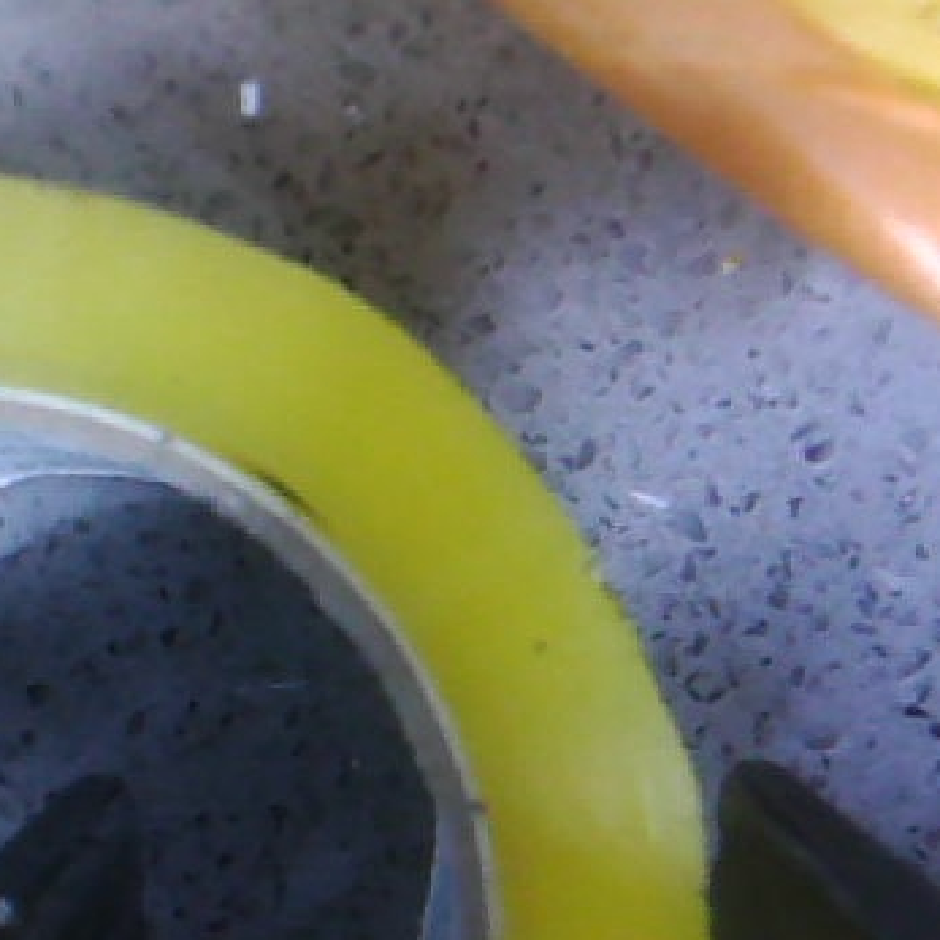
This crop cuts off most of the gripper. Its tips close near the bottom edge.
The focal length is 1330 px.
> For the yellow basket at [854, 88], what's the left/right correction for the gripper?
right: 0.026 m
